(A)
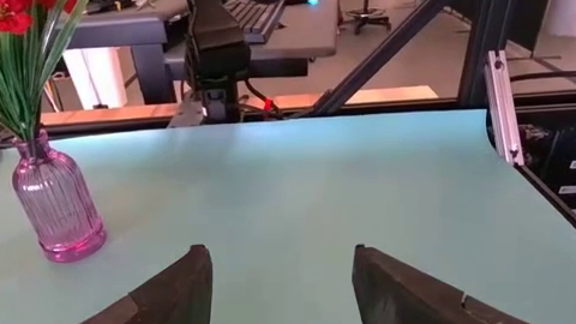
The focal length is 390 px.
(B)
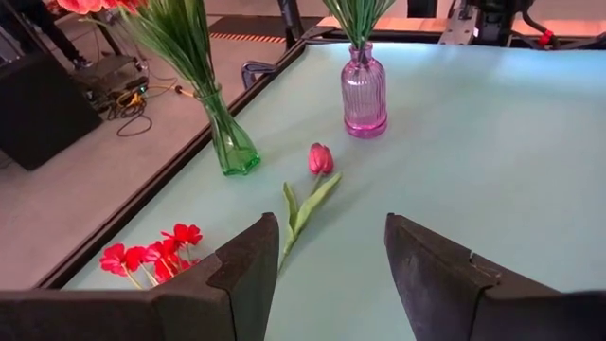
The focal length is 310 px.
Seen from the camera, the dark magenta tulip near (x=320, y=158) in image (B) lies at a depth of 16.1 inches.
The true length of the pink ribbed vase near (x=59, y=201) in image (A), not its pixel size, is 4.4 inches.
